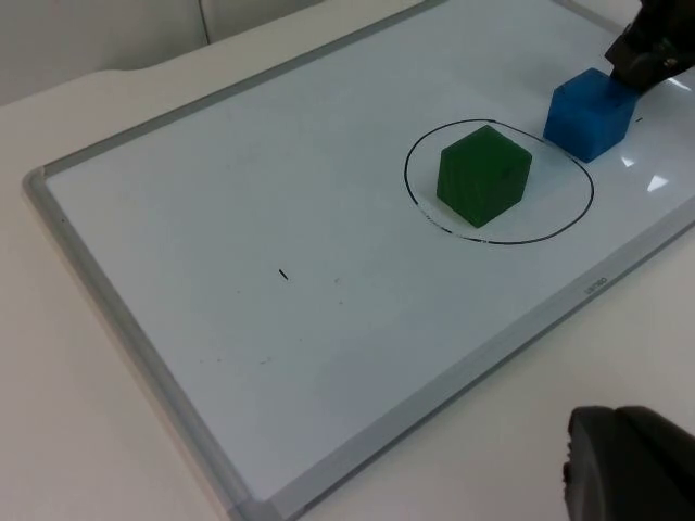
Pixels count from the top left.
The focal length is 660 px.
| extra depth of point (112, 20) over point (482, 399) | 25 centimeters |
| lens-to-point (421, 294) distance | 49 centimeters |
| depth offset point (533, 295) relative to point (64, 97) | -18 centimeters |
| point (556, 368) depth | 44 centimeters |
